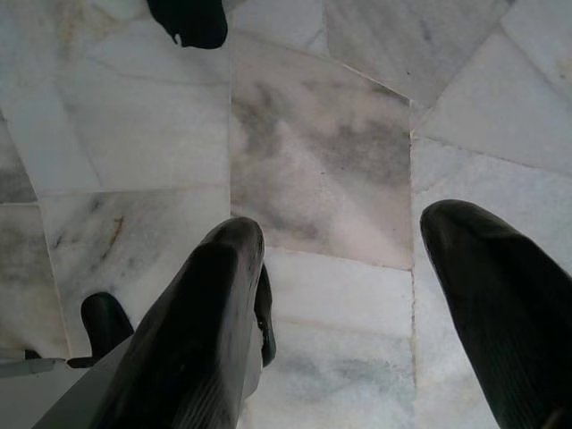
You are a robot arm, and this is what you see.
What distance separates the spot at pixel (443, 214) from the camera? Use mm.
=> 92 millimeters.
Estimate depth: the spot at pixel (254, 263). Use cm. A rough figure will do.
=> 9 centimeters.
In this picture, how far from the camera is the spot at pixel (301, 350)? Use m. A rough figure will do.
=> 0.63 meters.
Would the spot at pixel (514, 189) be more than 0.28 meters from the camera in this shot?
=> Yes.
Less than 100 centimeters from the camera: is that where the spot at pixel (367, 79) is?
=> Yes.
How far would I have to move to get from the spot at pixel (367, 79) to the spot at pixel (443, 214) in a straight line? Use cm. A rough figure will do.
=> 61 centimeters.
